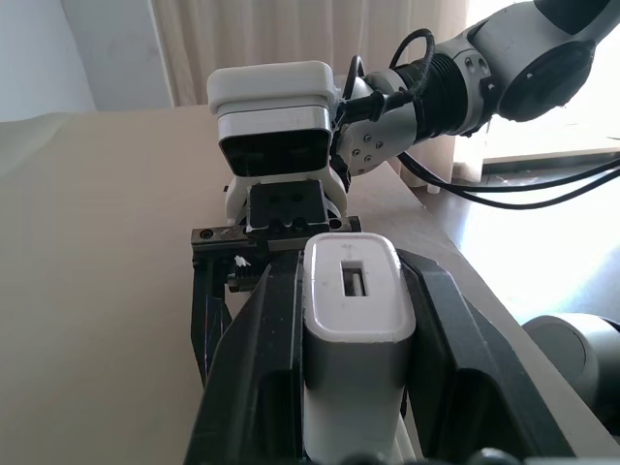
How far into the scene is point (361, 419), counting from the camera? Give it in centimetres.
8.4 centimetres
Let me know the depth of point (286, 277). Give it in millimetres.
82 millimetres
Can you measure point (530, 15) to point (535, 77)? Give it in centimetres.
4.7 centimetres
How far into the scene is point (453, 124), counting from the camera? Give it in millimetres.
283 millimetres
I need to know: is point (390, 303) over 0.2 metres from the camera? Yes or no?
no
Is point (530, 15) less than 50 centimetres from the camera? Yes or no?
yes
